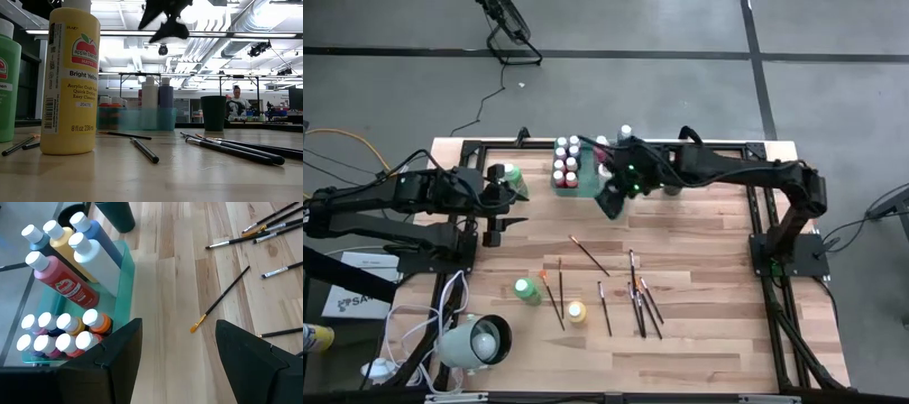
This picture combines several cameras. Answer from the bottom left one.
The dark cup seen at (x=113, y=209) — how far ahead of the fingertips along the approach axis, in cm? ~39.5 cm
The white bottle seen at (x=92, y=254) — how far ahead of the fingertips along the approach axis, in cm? ~22.1 cm
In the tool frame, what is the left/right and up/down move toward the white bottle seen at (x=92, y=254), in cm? Left 12.4 cm, up 1.4 cm
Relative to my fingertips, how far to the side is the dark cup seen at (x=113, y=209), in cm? Left 12.5 cm
